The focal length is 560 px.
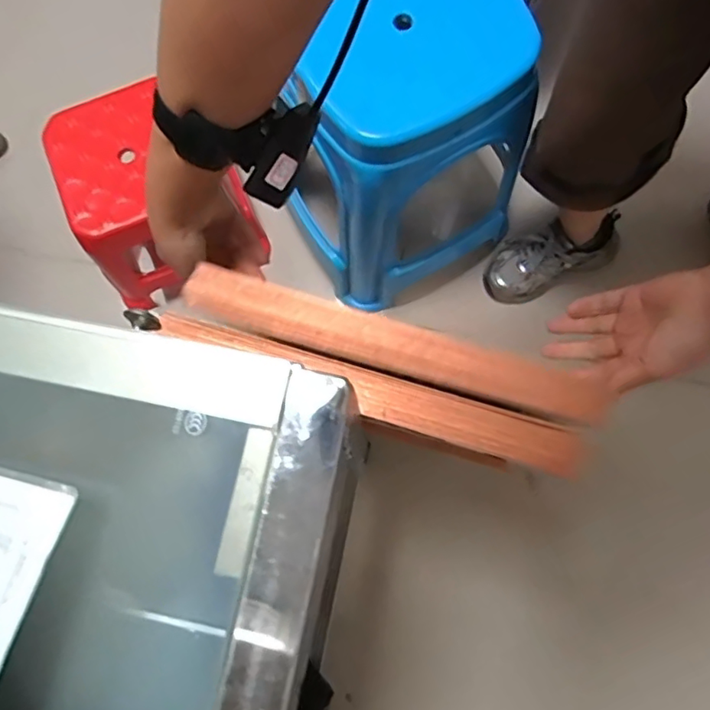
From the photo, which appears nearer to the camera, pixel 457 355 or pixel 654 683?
pixel 457 355

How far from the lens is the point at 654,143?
0.678m

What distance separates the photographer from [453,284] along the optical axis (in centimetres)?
103.7

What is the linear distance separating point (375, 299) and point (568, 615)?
3.412 feet

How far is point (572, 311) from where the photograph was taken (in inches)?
18.43

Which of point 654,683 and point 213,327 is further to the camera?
point 654,683

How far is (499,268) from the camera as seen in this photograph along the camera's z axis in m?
0.983

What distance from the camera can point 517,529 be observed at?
1.565m

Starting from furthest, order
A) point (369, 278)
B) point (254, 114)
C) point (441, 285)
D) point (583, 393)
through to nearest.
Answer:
point (441, 285) → point (369, 278) → point (583, 393) → point (254, 114)

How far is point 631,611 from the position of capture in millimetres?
1446

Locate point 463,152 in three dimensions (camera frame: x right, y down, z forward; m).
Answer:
(0.130, -0.244, 0.674)

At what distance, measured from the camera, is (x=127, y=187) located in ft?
2.695

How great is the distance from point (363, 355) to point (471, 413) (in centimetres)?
9.3

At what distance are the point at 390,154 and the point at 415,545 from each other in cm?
116.5

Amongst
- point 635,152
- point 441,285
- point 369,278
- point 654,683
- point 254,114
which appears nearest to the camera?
point 254,114

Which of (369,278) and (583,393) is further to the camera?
(369,278)

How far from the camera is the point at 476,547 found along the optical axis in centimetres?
153.3

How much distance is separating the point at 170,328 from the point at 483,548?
1.319 meters

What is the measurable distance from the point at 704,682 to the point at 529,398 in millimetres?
1321

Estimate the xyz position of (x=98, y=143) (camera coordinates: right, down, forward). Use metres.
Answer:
(-0.384, -0.317, 0.839)

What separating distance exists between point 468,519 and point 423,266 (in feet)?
3.171

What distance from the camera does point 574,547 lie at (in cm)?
149.1

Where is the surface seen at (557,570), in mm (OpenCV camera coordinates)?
(542, 577, 1500)
